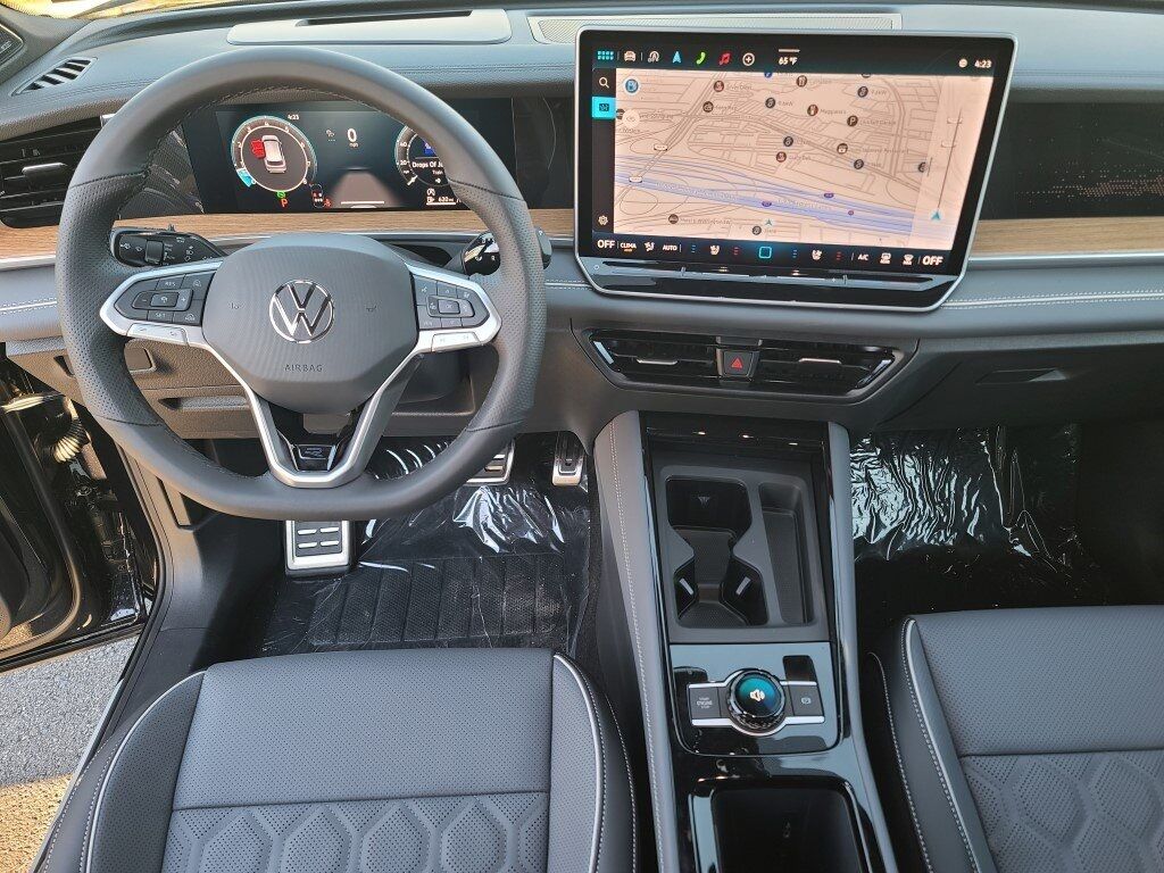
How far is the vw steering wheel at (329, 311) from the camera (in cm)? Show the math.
Edge pixels: (55, 283), (546, 283)
Real size ~ 38.3 cm
Size in pixels = 546 - 55 = 491 px
Focal length ~ 840 px
Depth = focal length * real size / size in pixels = 840 * 38.3 / 491 = 65.5 cm
